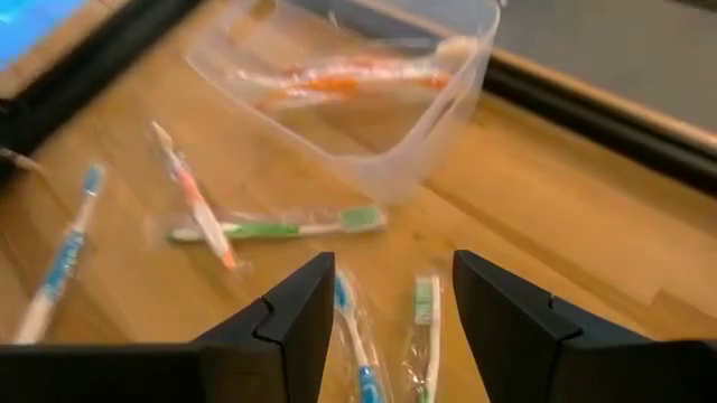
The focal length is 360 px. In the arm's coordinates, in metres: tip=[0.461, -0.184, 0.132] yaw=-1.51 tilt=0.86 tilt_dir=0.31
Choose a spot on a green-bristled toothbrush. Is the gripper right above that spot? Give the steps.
Green-bristled toothbrush: pixel (360, 218)
Spot straight below the gripper: (441, 323)
Gap right in the image ≈ -0.050 m
Gap up in the image ≈ 0.073 m
Image right, in the arm's axes = (cos(yaw), sin(yaw)) = (cos(-1.51), sin(-1.51)) = (0.061, -0.998)
Image up, in the arm's axes = (-sin(yaw), cos(yaw)) = (0.998, 0.061)
Move = gap right × image right + gap up × image up = -0.050 × (0.061, -0.998) + 0.073 × (0.998, 0.061) = (0.070, 0.054) m
Goal = tip + move = (0.461, -0.184) + (0.070, 0.054) = (0.531, -0.130) m
Length of the move = √(0.070² + 0.054²) = 0.088 m
Lined up (within 0.02 m)? 0.088 ≥ 0.02, so no
